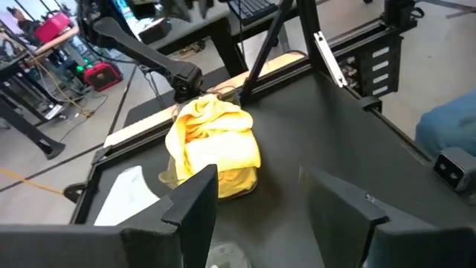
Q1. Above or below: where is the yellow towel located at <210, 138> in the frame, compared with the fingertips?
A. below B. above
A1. B. above

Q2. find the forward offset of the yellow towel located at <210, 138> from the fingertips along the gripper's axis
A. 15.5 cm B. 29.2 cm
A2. B. 29.2 cm

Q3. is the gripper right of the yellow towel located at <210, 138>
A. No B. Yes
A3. B. Yes

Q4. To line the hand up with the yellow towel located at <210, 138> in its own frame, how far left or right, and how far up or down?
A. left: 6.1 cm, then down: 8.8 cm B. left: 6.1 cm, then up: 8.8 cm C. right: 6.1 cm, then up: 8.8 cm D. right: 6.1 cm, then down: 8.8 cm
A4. A. left: 6.1 cm, then down: 8.8 cm

